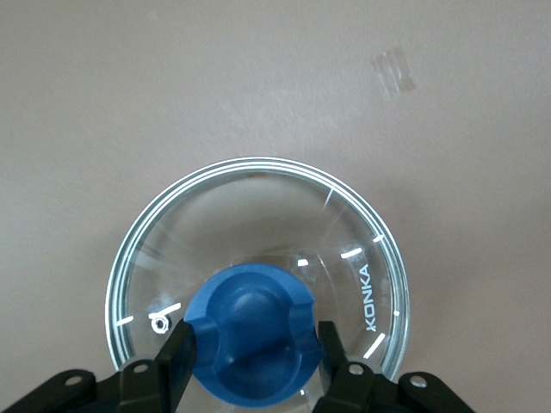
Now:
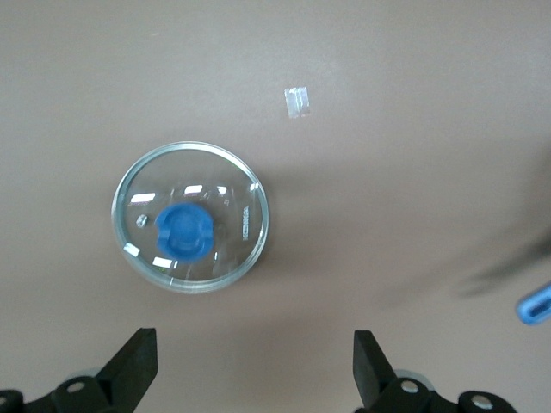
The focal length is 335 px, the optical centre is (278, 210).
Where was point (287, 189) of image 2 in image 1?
[401, 215]
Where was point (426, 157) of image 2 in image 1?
out of view
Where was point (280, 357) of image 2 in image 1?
out of view
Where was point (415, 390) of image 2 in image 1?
on the gripper
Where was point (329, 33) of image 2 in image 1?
out of view
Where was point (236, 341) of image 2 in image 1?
out of view
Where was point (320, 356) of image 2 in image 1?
out of view
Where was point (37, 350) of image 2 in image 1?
out of view
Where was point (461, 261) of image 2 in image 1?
out of view
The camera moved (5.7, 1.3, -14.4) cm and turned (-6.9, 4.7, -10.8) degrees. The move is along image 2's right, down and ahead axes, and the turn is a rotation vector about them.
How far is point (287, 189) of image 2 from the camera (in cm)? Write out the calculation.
In image 1: (401, 215)
Lens distortion: small
Without the rotation = (401, 215) rotated by (6.9, -4.7, 10.8) degrees = (372, 195)
Shift in x = 372 − 287 = 85 px
Pixels from centre = 372 − 278 = 94 px
Depth = (focal length × move right − pixels from centre × move ahead) ÷ shift = (335 × 5.7 − 94 × (-14.4)) ÷ 85 = (1909.5 − (-1353.6)) ÷ 85 = 3263.1 ÷ 85 = 38.4 cm
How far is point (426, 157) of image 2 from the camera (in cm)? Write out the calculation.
In image 1: out of view, so can't triangulate
Estimated depth ≈ 39.1 cm
